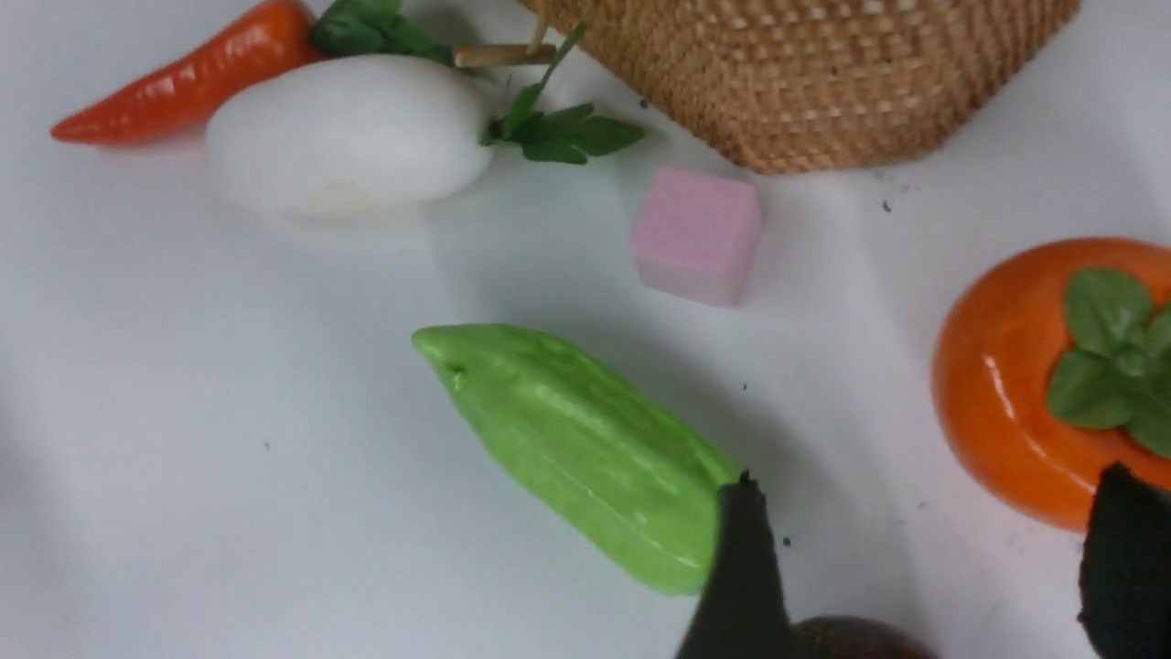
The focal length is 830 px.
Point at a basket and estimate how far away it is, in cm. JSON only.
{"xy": [815, 85], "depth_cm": 24.9}
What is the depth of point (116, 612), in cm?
31.4
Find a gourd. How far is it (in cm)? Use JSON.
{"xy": [611, 460], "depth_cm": 23.9}
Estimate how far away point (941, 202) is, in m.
0.29
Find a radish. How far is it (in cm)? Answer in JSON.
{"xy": [348, 138], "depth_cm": 29.7}
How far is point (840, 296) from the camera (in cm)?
28.9
